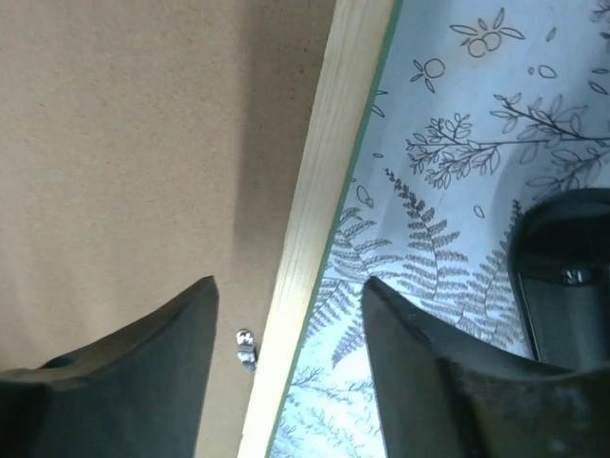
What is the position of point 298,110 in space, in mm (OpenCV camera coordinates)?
(-2, -42, 146)

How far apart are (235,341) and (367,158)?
4.48 inches

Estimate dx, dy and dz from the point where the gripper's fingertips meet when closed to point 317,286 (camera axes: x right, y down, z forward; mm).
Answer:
(11, 4, 27)

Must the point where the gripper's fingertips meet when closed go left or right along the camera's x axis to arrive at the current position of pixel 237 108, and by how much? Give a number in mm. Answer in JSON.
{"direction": "left", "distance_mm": 19}

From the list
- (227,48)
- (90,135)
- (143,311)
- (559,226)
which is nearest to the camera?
(559,226)

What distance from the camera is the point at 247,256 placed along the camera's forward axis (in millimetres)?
180

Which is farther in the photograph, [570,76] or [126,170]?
[126,170]

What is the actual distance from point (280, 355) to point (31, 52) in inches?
6.85

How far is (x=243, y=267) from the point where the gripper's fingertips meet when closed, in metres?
0.040

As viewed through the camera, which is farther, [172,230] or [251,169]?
[172,230]

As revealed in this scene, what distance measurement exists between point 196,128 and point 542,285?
134mm

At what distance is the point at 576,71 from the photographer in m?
0.117

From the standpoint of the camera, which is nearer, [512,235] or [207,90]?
[512,235]

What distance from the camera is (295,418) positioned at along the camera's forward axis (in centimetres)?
22.5

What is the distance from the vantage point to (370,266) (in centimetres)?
16.7

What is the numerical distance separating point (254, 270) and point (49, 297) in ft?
0.491

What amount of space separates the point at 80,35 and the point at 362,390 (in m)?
0.199

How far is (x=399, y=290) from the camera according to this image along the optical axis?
6.57 inches

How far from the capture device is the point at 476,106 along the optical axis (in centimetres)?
12.9

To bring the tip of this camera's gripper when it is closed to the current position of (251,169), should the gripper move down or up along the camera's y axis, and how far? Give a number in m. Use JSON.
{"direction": "up", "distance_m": 0.044}

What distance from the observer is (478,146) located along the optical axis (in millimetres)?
134

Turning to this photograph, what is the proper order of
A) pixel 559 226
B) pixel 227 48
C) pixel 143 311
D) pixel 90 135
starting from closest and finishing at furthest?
pixel 559 226 < pixel 227 48 < pixel 90 135 < pixel 143 311

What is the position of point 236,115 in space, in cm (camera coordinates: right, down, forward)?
(-2.6, -4.3, 15.6)

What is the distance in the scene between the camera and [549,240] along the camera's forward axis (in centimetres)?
11.9

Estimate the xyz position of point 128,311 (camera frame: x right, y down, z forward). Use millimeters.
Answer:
(-97, 45, 221)

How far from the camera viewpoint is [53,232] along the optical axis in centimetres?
21.8
